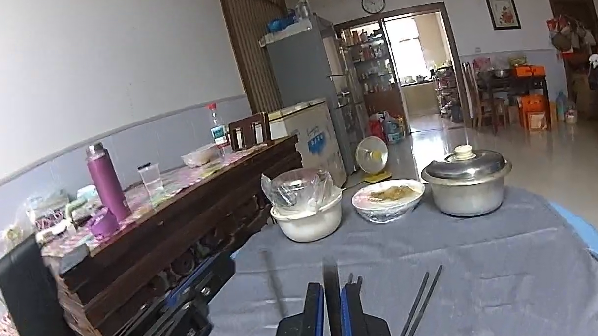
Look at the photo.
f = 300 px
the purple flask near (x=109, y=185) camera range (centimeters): 57.5
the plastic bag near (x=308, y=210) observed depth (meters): 0.684
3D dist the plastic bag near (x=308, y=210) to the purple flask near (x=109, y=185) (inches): 19.1
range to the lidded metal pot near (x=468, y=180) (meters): 0.584
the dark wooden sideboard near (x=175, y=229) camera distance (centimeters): 62.8
